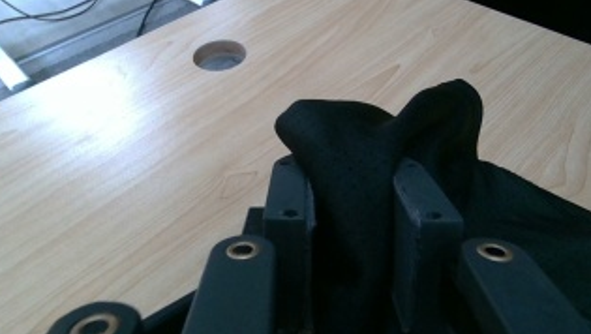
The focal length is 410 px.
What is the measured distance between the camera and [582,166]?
0.914 feet

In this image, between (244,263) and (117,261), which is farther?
(117,261)

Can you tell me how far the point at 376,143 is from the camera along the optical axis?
0.356ft

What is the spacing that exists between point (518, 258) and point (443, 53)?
13.58 inches

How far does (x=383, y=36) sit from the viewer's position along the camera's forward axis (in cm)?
39.5

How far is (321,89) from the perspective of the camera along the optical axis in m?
0.345

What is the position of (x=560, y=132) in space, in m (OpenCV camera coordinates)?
(0.202, -0.027, 0.301)

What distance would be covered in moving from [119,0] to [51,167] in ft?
5.889

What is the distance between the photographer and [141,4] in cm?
178.4

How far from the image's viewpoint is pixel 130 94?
1.148 ft

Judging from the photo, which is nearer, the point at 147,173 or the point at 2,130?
the point at 147,173

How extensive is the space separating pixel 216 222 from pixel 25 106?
0.213m

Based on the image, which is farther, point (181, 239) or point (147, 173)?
point (147, 173)

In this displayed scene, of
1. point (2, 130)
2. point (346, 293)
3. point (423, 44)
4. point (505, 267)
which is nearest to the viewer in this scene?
point (505, 267)

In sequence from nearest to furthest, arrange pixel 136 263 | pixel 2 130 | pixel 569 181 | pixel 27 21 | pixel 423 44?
pixel 136 263, pixel 569 181, pixel 2 130, pixel 423 44, pixel 27 21

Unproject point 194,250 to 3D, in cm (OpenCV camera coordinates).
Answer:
(-6.1, 5.0, 24.8)

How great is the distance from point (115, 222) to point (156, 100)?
12.1 centimetres

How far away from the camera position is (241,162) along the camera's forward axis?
29.4 cm

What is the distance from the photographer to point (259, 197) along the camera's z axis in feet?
0.892

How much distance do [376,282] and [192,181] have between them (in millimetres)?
213

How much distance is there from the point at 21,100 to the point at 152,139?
13.4cm

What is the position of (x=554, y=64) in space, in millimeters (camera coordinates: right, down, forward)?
(234, -93, 357)

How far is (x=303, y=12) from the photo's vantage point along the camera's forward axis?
0.430 metres
